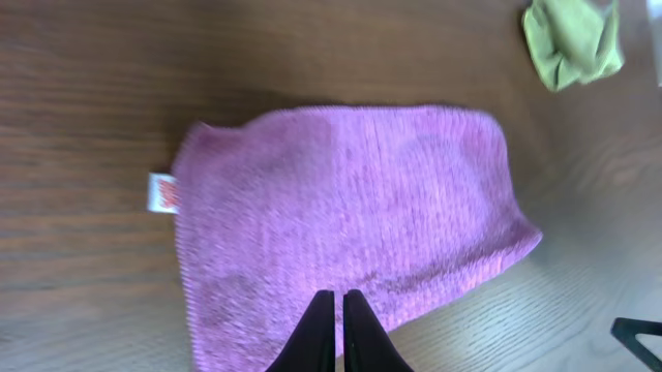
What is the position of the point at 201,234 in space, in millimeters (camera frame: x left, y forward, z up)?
(74, 188, -27)

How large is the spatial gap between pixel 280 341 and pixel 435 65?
0.861 feet

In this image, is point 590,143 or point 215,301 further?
point 590,143

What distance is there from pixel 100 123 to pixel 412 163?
208mm

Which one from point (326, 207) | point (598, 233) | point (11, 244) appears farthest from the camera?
point (598, 233)

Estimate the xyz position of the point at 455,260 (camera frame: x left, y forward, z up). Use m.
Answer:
(-0.104, 0.285, -0.063)

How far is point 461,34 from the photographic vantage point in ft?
1.085

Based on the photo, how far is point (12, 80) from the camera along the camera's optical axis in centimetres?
15.7

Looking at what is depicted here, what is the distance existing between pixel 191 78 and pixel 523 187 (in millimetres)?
340

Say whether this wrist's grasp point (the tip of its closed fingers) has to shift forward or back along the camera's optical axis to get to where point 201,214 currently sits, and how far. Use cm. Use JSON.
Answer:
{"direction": "forward", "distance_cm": 9.3}

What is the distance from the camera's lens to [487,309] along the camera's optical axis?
31.7 cm

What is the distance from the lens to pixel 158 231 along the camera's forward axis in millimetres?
183

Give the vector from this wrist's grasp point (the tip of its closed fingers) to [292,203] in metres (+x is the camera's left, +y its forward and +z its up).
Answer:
(0.025, 0.119, 0.023)

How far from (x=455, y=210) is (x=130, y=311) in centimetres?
24.6

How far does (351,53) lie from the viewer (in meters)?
0.259

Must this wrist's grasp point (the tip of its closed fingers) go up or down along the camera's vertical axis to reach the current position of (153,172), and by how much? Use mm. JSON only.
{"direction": "up", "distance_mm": 42}

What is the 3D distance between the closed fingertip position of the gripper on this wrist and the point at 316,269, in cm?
12.8

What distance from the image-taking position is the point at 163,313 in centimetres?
18.1

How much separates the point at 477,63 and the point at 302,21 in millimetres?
196

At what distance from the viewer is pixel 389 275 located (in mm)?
252

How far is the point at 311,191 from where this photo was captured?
22.2 centimetres

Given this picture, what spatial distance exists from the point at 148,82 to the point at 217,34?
53 millimetres

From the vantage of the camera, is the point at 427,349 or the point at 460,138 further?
the point at 460,138

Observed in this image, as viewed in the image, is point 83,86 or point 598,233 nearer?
point 83,86

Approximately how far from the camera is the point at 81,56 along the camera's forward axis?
0.171 meters

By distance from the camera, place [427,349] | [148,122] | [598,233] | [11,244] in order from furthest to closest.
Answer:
[598,233] → [427,349] → [148,122] → [11,244]

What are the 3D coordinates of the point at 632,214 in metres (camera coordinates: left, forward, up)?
(-0.456, 0.507, -0.042)
